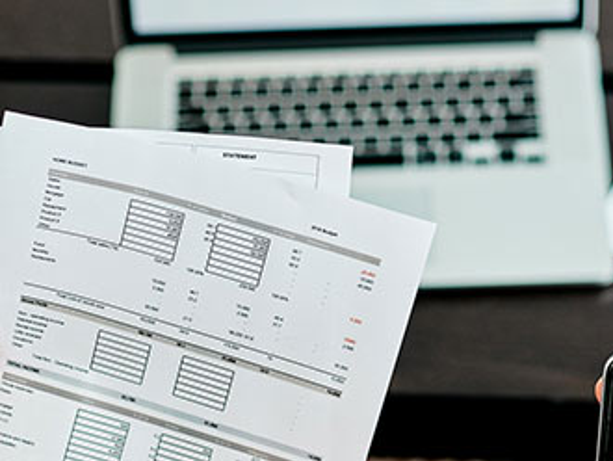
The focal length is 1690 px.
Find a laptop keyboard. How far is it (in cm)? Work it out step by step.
Position in the image: (381, 114)
Endpoints: (181, 103), (537, 121)
Apparent size = sqrt((537 - 181)**2 + (121 - 103)**2) = 356 px
True size ~ 25.1 cm
Distance from the camera = focal length * true size / apparent size = 1690 * 25.1 / 356 = 119.2 cm
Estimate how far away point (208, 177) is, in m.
0.905
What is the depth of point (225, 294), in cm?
92.0
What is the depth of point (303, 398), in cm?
93.1
